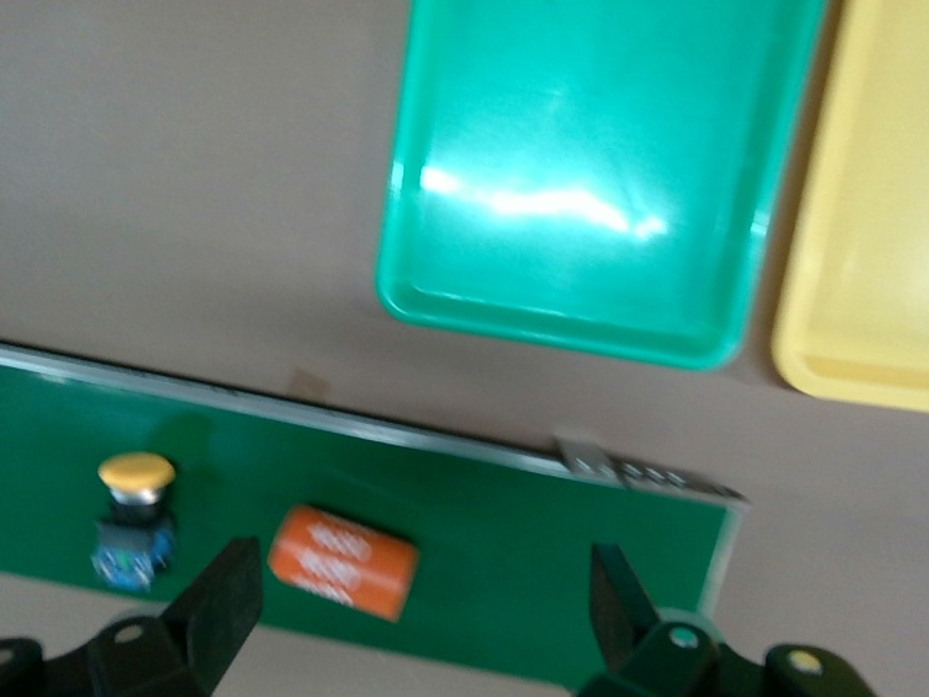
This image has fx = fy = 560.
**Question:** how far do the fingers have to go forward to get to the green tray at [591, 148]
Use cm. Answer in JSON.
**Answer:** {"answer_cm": 24.3}

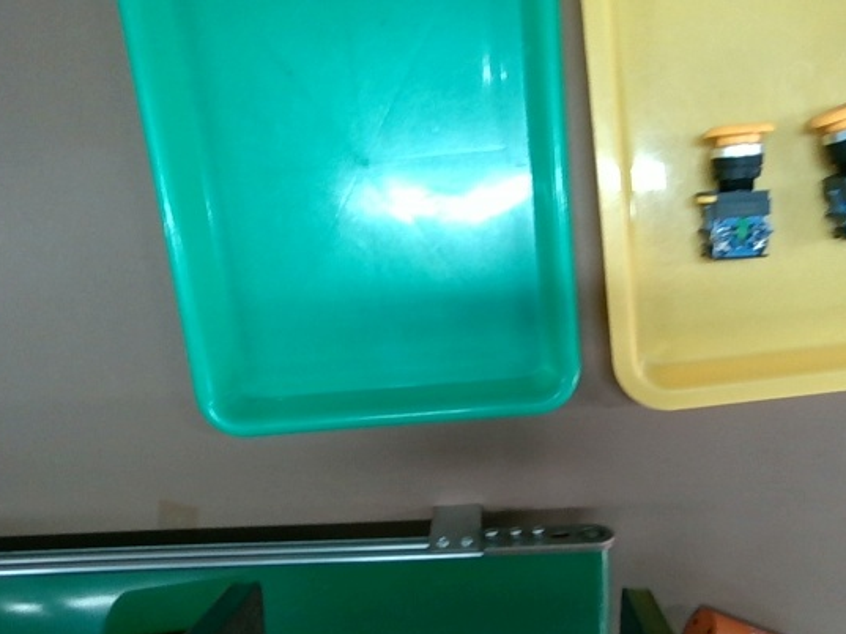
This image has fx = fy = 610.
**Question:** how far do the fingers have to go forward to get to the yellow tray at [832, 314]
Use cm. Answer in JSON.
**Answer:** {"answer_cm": 25.2}

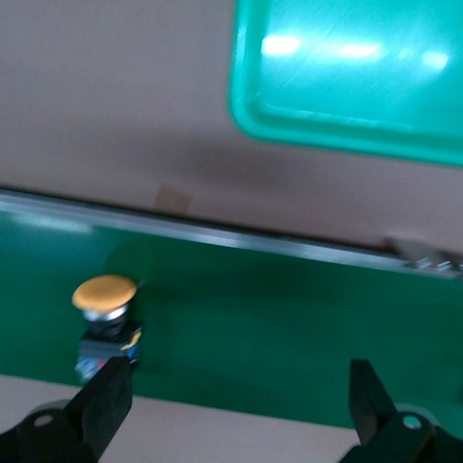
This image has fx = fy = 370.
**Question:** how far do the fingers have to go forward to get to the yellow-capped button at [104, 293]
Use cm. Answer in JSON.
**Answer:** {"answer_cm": 10.2}

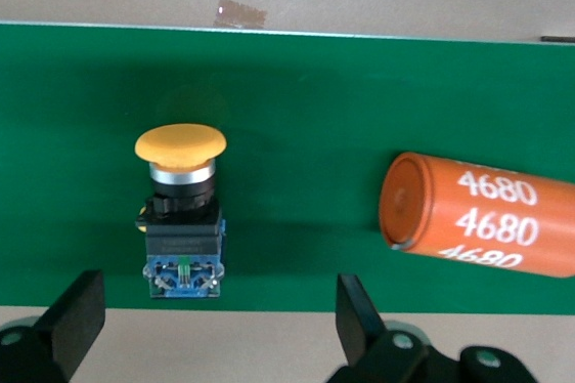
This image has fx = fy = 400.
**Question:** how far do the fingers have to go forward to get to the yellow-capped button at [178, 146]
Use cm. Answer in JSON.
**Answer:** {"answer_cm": 1.1}

